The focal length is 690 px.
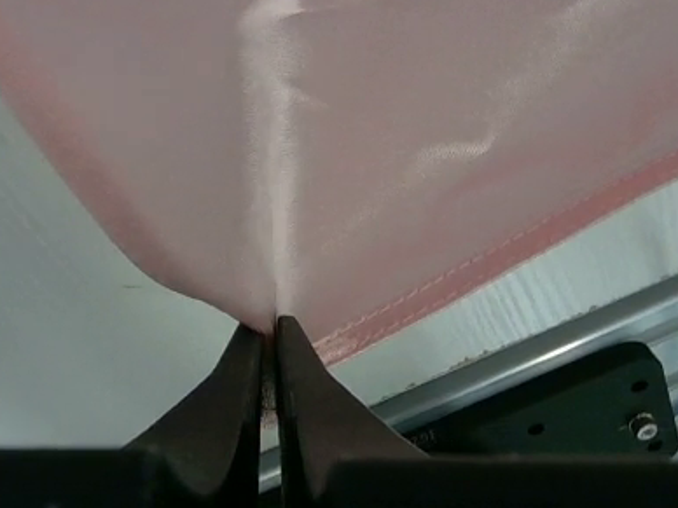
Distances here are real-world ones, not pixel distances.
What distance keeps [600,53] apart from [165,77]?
0.113 metres

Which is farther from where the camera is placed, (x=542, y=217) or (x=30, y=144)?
(x=542, y=217)

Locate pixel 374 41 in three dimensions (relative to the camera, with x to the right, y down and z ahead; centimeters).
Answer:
(0.9, -5.3, 17.2)

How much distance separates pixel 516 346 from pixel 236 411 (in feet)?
0.574

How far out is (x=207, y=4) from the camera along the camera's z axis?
15.8 centimetres

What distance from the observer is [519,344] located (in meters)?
0.248

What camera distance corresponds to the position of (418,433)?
0.262m

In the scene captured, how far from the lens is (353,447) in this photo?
0.080 meters

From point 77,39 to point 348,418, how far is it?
0.116 metres

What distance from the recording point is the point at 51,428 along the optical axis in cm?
23.0

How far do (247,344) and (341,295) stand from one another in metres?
0.097

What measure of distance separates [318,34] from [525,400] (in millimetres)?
164

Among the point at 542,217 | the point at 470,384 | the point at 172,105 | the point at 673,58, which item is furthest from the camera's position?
the point at 470,384

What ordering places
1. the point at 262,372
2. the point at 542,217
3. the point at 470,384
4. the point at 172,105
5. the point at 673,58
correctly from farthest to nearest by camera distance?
the point at 470,384 → the point at 542,217 → the point at 673,58 → the point at 172,105 → the point at 262,372

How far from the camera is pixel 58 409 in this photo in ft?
0.740

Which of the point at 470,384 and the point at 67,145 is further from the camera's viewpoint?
the point at 470,384

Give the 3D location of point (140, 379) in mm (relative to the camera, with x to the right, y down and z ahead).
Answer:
(-66, 42, 225)

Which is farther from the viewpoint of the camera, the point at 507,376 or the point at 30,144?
the point at 507,376

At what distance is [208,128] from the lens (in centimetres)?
17.6

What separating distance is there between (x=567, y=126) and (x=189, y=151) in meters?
0.105

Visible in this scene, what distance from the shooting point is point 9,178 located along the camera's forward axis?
17.5cm

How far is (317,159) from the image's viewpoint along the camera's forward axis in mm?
187

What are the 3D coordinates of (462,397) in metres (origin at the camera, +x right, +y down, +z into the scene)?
(0.045, 0.052, 0.256)
